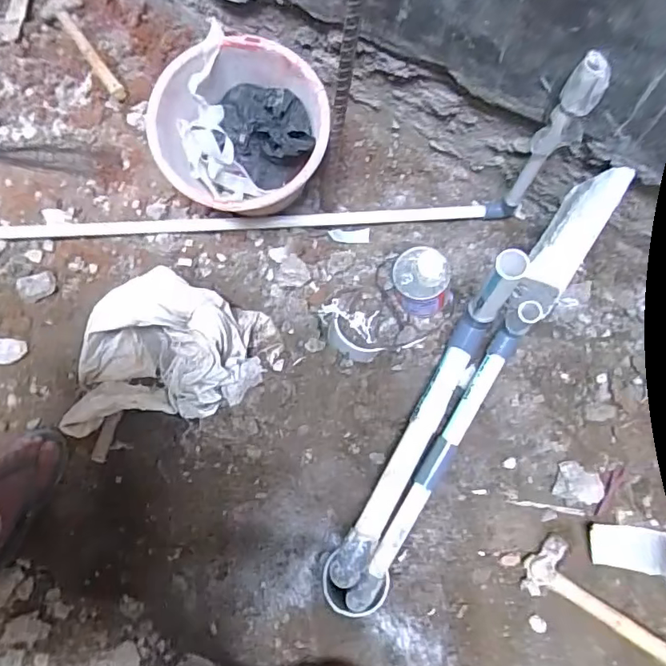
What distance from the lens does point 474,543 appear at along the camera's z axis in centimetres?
96.4

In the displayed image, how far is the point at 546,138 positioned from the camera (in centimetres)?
80.9

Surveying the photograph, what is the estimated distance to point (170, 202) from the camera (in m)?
1.07

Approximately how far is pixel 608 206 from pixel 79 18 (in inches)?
45.22

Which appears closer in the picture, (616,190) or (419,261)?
(616,190)

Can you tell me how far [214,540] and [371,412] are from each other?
0.36 metres

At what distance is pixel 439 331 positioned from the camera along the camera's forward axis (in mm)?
1019

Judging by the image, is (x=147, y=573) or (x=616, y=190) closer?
(x=616, y=190)

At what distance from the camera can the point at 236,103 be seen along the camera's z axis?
971 mm

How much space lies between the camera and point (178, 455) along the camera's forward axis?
0.94m

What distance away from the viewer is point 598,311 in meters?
1.02

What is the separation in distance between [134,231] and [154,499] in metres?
0.51

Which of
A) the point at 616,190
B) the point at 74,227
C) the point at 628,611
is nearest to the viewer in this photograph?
the point at 616,190

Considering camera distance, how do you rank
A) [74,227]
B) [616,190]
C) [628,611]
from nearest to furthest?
[616,190], [628,611], [74,227]

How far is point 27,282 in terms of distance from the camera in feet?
3.32

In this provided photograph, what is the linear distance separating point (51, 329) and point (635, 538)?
1.12m

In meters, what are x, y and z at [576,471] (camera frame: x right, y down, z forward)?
(0.436, 0.248, 0.954)

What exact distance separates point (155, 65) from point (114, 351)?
62.9cm

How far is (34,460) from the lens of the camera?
943 millimetres

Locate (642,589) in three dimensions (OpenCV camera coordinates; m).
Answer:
(0.543, 0.451, 0.937)

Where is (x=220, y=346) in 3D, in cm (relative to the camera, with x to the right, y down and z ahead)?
(-18.8, 2.2, 89.1)

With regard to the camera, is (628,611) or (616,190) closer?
(616,190)

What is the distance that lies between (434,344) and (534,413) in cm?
22.3
